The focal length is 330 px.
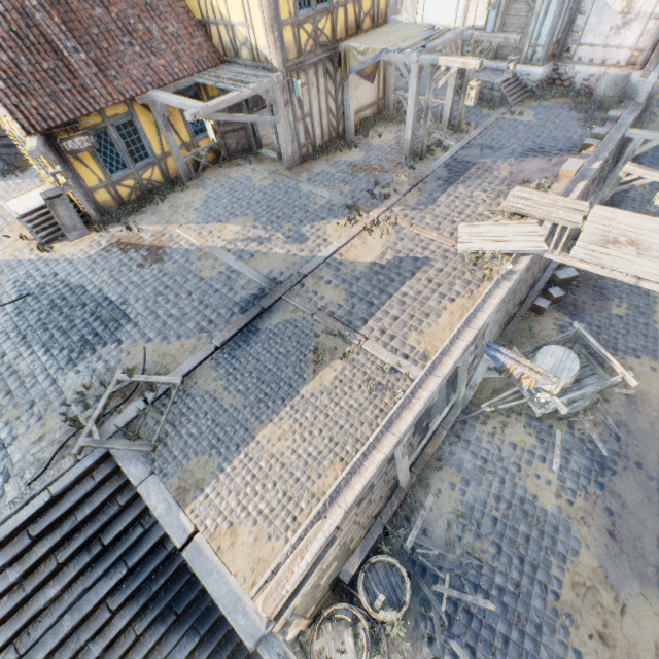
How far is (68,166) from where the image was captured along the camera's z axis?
9.73 meters

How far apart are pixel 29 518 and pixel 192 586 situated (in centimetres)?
308

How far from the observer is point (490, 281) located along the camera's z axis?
8.00 m

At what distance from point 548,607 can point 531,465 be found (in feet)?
9.33

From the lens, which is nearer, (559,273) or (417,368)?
(417,368)

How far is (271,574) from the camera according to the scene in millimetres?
4816

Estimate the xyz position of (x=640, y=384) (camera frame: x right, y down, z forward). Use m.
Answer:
(8.98, 1.59, 9.50)

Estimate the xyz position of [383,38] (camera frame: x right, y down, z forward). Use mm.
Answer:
(1771, -9532, 10797)

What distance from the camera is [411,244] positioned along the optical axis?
29.9 ft

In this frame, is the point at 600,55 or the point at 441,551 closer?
the point at 441,551

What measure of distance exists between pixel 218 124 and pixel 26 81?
17.6 ft

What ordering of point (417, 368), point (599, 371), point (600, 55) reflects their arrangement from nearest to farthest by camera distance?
point (417, 368), point (599, 371), point (600, 55)

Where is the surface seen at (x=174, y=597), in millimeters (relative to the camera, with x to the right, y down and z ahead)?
(-2906, 5031, 6180)

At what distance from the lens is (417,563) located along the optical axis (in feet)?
24.2

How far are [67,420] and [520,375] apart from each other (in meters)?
9.28

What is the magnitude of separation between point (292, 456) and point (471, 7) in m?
21.6

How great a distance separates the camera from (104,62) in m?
9.59

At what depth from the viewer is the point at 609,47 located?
13031 mm

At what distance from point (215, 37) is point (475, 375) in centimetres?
1332

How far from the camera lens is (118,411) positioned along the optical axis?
650cm

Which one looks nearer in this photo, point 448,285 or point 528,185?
point 448,285

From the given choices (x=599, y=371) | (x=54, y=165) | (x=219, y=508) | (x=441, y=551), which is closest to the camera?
(x=219, y=508)

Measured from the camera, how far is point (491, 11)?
14.1 meters
